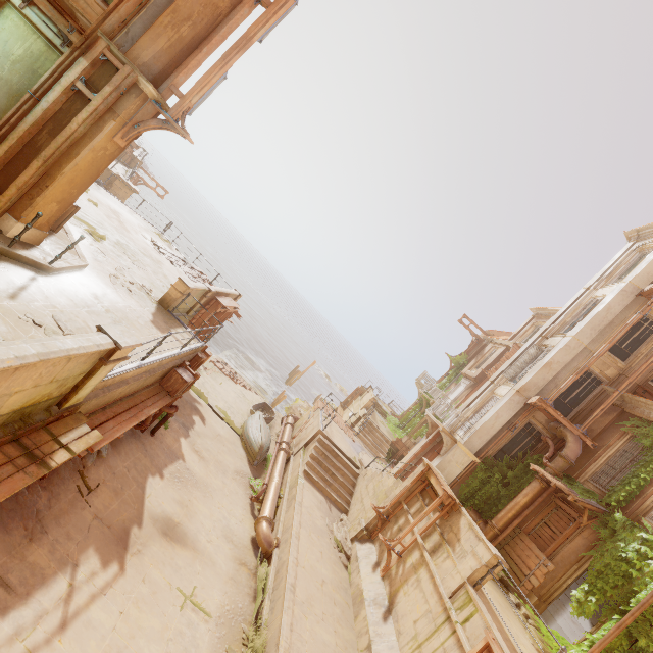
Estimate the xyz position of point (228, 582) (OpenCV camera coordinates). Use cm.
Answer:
(-264, 685, 875)

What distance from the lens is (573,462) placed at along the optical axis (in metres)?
13.6

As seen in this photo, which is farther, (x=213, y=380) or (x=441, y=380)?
(x=441, y=380)

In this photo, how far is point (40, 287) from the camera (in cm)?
693

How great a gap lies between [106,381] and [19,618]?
3.55 meters

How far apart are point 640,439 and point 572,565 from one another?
5.65 metres

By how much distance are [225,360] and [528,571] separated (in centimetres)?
2838

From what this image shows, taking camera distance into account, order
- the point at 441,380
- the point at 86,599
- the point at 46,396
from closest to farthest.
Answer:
the point at 46,396, the point at 86,599, the point at 441,380

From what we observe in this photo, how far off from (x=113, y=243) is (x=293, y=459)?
42.0ft

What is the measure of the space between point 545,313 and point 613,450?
17009 mm

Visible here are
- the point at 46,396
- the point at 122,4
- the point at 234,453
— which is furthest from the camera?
the point at 234,453

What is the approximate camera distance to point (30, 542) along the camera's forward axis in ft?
18.1

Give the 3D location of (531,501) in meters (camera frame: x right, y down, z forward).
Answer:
(8.55, 7.31, 13.64)

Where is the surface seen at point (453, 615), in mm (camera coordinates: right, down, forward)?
(3099, 7056, 7965)

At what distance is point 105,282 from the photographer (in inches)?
375

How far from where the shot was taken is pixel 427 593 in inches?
359

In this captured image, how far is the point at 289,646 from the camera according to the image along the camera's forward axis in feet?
24.0

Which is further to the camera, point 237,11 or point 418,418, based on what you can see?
point 418,418

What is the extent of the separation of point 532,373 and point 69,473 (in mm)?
18547

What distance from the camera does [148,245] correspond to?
16578 millimetres

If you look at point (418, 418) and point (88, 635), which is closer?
point (88, 635)

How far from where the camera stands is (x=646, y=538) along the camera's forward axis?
1048 cm

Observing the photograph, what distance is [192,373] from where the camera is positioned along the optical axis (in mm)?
10156
